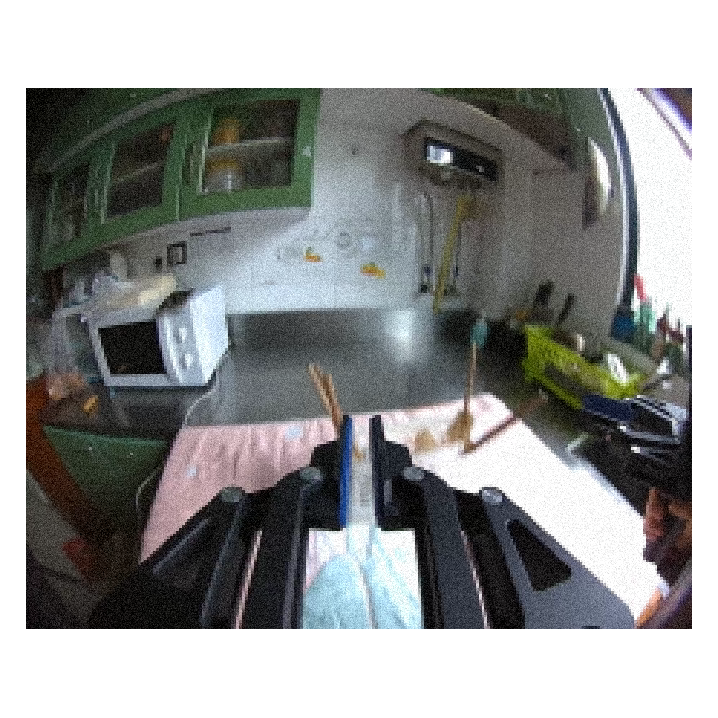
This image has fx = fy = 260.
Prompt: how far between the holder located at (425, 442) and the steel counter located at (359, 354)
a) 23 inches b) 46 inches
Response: a

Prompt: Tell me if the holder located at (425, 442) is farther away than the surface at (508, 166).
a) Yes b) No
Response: b

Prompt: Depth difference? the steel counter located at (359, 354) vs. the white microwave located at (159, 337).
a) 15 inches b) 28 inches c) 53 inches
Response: a

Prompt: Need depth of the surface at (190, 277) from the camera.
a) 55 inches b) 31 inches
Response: b

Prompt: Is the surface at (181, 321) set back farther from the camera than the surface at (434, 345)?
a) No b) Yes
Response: a

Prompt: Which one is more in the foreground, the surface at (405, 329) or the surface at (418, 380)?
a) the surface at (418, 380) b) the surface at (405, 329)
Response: a

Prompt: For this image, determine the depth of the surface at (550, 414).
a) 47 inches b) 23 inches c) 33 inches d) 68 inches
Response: b

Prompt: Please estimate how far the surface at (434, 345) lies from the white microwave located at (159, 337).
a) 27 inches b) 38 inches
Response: b

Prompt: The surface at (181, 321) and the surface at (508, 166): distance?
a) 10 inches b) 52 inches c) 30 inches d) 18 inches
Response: b

